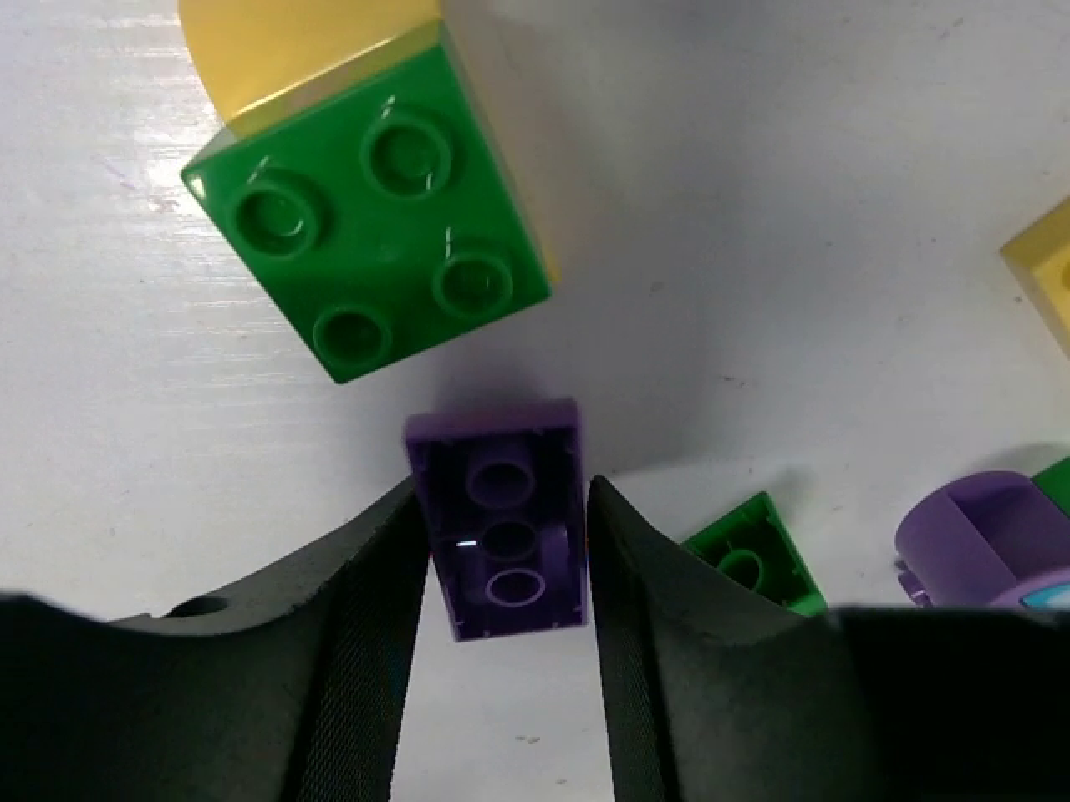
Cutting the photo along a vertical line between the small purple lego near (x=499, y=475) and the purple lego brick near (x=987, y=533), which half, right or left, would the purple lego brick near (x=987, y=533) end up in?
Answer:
right
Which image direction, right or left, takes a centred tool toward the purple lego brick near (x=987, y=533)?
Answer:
right
